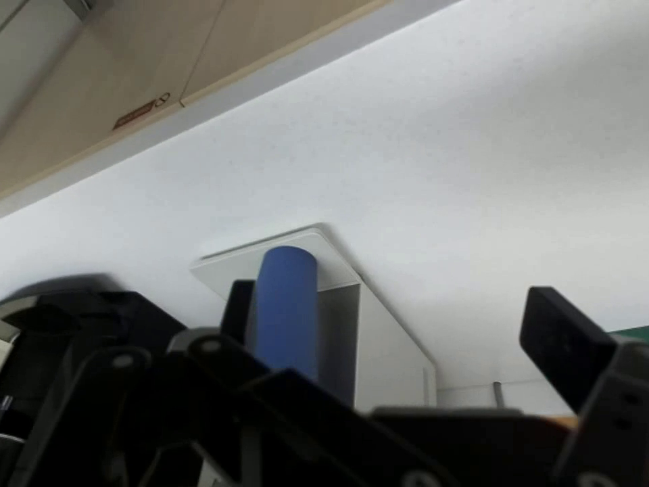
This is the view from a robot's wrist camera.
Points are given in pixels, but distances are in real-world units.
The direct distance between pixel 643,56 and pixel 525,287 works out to 29 cm.
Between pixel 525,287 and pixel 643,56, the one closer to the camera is pixel 643,56.
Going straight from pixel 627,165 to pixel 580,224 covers 8 cm.
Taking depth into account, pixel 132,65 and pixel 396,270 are 45 cm apart.
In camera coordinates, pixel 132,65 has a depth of 67 cm.
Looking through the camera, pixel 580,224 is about 49 cm away.
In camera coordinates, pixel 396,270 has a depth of 58 cm.
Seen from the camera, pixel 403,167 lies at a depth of 45 cm.
